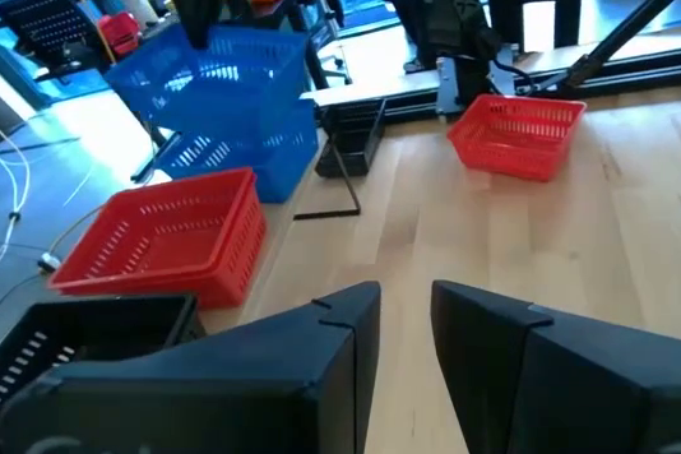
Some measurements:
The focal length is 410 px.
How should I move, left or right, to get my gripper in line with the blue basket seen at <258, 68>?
left
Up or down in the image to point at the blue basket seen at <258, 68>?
up
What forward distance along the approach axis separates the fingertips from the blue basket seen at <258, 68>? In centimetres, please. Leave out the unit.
38.2
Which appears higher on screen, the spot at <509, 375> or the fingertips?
the fingertips
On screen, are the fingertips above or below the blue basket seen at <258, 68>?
below
